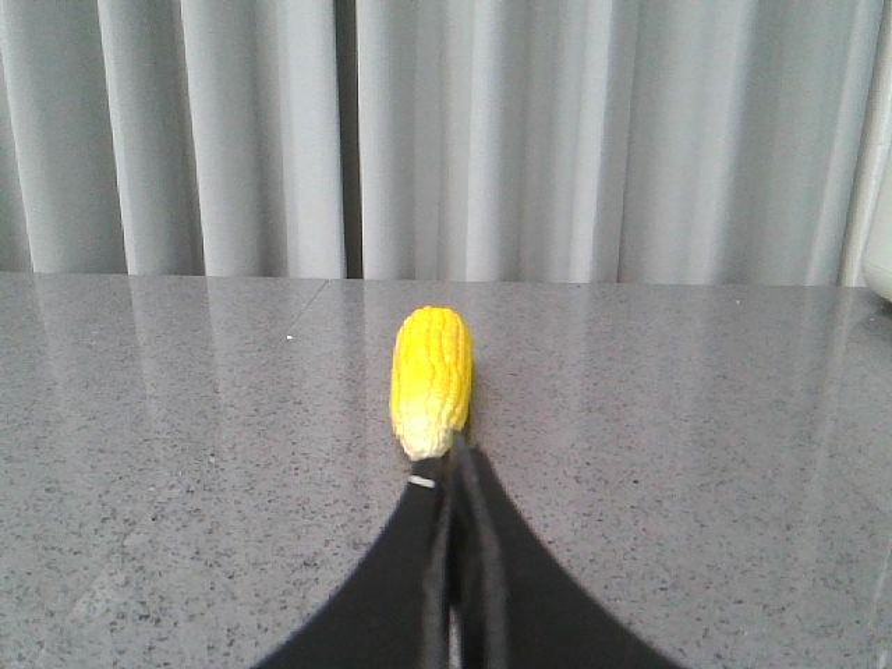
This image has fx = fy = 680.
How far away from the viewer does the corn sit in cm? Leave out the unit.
41.0
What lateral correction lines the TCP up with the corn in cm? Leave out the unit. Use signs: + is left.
+0.9
